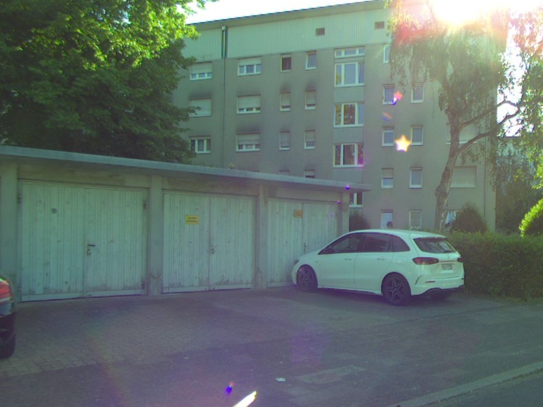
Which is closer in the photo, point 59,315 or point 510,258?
point 59,315

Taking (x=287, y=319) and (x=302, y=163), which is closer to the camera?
(x=287, y=319)

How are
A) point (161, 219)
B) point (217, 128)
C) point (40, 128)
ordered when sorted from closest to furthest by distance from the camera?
point (161, 219), point (40, 128), point (217, 128)

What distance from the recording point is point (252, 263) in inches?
530

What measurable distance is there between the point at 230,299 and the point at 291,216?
3699 millimetres

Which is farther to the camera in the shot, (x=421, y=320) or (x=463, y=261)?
(x=463, y=261)

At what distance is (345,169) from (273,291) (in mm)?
24352

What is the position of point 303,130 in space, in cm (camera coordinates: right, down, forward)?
(227, -487, 3724)

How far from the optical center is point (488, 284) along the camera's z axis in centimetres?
1243

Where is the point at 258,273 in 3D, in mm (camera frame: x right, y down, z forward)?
(-315, 1699, 13435)

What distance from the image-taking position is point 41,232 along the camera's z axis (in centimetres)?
1072

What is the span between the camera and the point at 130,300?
35.3ft

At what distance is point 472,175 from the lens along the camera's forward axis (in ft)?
108

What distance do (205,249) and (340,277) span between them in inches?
128

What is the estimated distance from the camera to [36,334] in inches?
301

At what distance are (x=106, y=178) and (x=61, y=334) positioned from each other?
14.3 ft

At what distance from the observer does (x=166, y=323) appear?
8.51 metres

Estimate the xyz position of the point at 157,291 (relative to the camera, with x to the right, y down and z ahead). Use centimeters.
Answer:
(-247, 187, 1180)

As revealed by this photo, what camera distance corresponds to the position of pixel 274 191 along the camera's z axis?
45.2ft

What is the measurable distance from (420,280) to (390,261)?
79 cm

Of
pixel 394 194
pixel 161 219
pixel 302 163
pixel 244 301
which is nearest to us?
pixel 244 301

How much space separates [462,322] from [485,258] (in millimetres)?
4290

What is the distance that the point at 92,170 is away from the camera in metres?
11.2
